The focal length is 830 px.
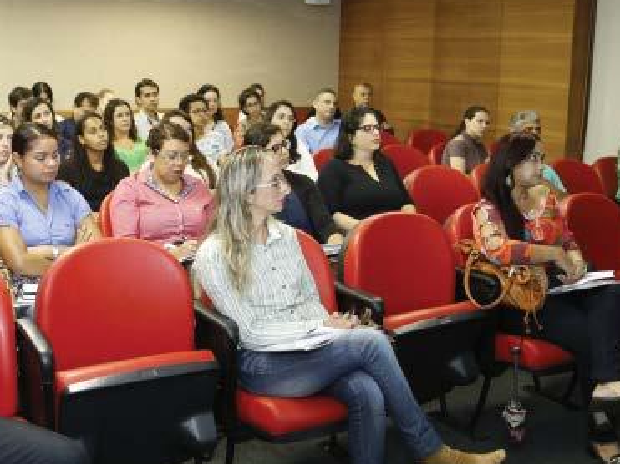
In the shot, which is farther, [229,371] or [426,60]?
[426,60]

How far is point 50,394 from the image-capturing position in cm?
236

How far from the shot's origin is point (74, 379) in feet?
7.81

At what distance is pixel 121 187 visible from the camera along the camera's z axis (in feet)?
12.9

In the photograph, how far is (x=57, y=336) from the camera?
2608 millimetres

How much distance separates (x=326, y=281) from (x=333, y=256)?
0.61 metres

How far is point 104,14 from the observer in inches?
376

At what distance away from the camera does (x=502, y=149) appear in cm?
356

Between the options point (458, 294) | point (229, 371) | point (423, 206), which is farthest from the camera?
point (423, 206)

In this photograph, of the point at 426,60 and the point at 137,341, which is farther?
the point at 426,60

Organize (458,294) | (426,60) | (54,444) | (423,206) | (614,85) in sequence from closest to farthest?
(54,444)
(458,294)
(423,206)
(614,85)
(426,60)

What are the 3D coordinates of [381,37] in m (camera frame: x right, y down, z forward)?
(0.91, -2.46, 10.46)

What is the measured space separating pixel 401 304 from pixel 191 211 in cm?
118

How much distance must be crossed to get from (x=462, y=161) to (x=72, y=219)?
3334 millimetres

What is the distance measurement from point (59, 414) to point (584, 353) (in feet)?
6.55

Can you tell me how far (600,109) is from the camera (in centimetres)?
792

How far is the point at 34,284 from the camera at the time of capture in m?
3.15

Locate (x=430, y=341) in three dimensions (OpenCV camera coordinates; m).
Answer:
(0.44, 0.40, 3.05)

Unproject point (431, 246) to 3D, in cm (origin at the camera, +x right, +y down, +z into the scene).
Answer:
(50, 6, 338)

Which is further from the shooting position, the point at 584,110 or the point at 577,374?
the point at 584,110

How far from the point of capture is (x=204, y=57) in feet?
33.8

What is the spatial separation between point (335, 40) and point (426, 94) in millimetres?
2009

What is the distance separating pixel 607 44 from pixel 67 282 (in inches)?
258
